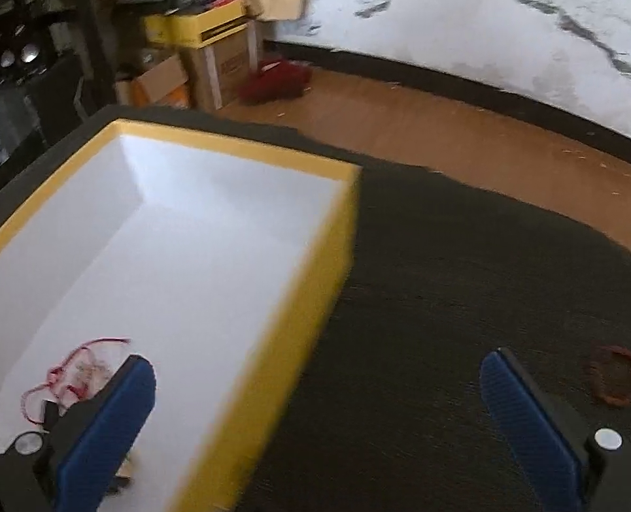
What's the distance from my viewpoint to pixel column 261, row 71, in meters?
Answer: ~1.420 m
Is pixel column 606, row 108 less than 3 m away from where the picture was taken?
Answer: yes
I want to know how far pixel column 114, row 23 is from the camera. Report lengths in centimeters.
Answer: ~116.3 cm
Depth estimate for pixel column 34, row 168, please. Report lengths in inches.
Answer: ~18.8 in
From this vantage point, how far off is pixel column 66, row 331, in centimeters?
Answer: ~30.9 cm
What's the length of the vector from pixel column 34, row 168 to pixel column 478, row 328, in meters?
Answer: ~0.607 m
